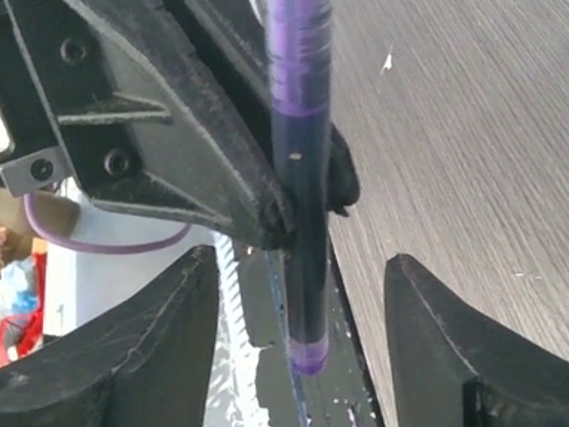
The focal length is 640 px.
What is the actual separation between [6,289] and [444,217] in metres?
3.246

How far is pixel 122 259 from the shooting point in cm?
76.2

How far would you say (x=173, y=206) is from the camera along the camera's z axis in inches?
5.83

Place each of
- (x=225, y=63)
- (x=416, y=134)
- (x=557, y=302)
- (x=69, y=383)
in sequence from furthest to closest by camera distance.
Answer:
(x=416, y=134), (x=557, y=302), (x=225, y=63), (x=69, y=383)

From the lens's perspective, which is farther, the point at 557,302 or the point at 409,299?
the point at 557,302

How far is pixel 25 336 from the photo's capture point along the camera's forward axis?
10.328 ft

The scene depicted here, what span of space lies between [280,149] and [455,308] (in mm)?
39

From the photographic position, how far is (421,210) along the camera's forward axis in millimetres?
383

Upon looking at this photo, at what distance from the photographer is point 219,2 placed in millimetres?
131

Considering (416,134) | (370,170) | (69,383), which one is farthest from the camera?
(370,170)

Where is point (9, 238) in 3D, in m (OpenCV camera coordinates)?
(-1.466, 0.131, 3.501)

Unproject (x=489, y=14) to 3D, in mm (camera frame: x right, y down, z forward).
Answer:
(122, -119, 373)

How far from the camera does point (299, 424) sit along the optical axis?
0.426 m

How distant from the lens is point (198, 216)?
139 mm

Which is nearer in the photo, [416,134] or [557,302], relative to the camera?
[557,302]

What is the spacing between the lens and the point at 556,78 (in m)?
0.324

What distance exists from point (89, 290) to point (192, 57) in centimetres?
75.1

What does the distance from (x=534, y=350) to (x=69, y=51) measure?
12.5 cm

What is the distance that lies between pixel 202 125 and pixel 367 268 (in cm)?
30.5

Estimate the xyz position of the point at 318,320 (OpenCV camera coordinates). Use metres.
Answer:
(0.007, 0.022, 0.137)

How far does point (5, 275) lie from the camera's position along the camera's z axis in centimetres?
329.8

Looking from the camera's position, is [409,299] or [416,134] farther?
[416,134]

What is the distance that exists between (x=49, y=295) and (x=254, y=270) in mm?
559
